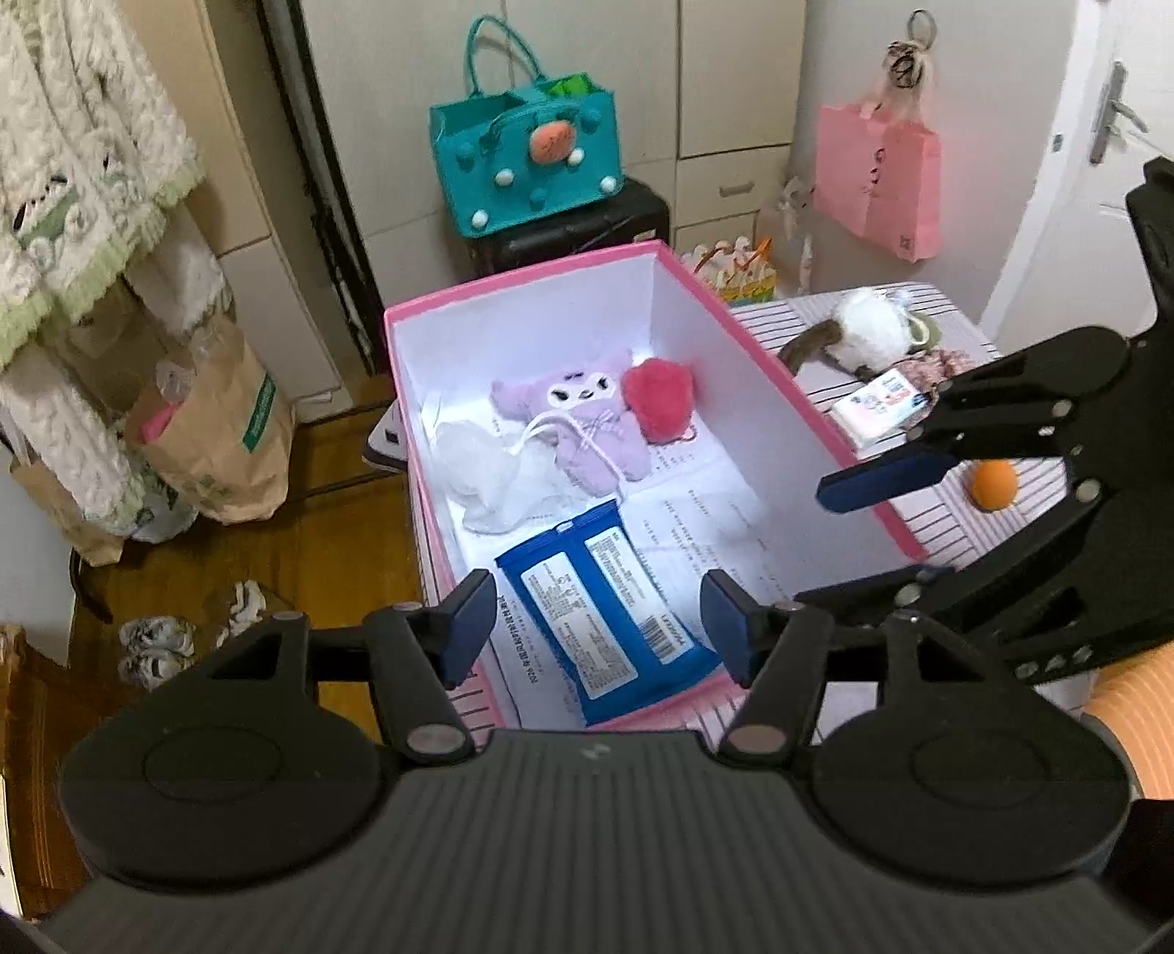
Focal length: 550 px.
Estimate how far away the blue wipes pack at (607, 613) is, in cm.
31.4
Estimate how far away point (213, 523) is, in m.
1.111
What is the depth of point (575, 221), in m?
0.869
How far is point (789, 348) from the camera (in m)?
0.423
